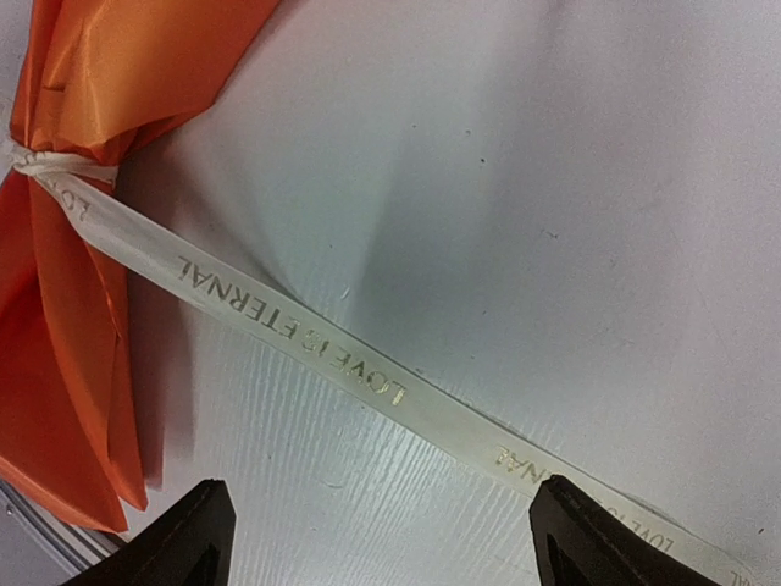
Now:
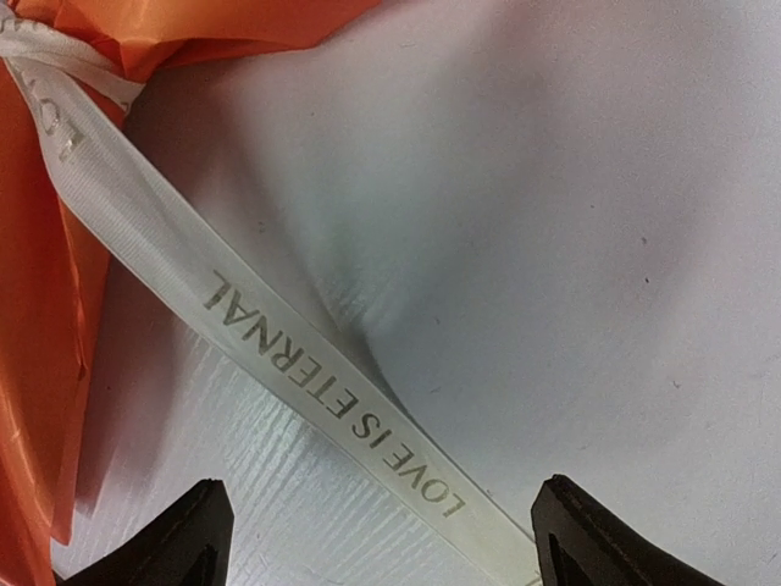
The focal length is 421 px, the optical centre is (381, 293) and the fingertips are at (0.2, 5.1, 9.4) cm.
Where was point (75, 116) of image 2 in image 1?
[81, 194]
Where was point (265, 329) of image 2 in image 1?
[219, 284]
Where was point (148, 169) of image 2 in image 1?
[129, 211]
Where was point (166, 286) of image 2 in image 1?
[154, 269]
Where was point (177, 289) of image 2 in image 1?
[160, 273]
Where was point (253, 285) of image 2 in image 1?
[204, 259]
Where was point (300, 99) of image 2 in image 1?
[214, 140]
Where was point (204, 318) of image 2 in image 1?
[180, 286]
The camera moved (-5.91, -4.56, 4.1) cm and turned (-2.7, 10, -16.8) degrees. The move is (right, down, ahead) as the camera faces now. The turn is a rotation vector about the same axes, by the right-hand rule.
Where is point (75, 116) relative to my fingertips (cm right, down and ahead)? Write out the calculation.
Match in image 1: (81, 194)
Lens distortion: too large to triangulate
Depth by eye: about 7.7 cm
Right of the camera: about -7.4 cm
Down from the camera: about -4.3 cm
From the fingertips = (right, down, depth) - fingertips = (-7.4, -4.3, 7.7) - (0.2, 5.1, 9.4) = (-7.6, -9.4, -1.7) cm
Is that point where the fingertips would close? no
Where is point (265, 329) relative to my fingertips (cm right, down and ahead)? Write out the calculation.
Match in image 1: (219, 284)
Lens distortion: small
Without the rotation = (219, 284) rotated by (2.7, -10, 16.8) degrees = (141, 200)
Disparity in y = 200 - 329 = -129 px
Pixels from centre = 200 - 293 = -93 px
Depth = (focal length * move down - pixels from centre * move ahead) / disparity = (421 * (-4.56) - (-93) * 4.1) / (-129) = (-1919.76 - (-381.3)) / (-129) = -1538.46 / (-129) = 11.9 cm
Right of the camera = (x - centre x) * depth / focal length = (265 - 381) * 11.9 / 421 = -3.3 cm
Down from the camera = (y - centre y) * depth / focal length = (329 - 293) * 11.9 / 421 = 1.0 cm
From the fingertips = (right, down, depth) - fingertips = (-3.3, 1.0, 11.9) - (0.2, 5.1, 9.4) = (-3.5, -4.1, 2.5) cm
Is that point where the fingertips would close? no
